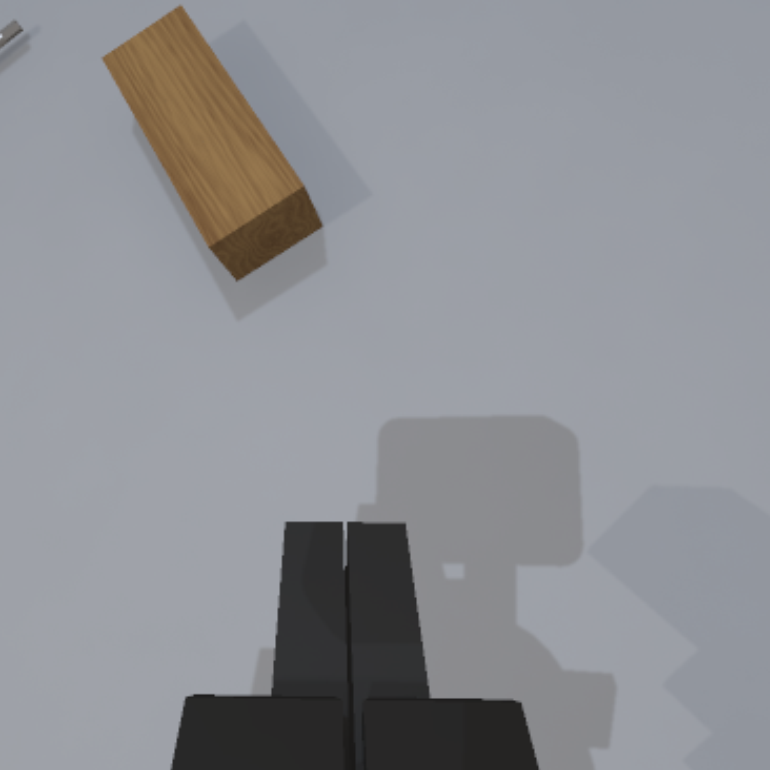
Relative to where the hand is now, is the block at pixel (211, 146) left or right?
left
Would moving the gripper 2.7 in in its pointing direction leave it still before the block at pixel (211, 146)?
yes
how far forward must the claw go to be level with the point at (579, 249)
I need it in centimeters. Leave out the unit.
12.9
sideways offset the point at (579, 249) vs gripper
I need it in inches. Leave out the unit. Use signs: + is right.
3.4
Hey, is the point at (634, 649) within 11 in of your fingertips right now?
yes
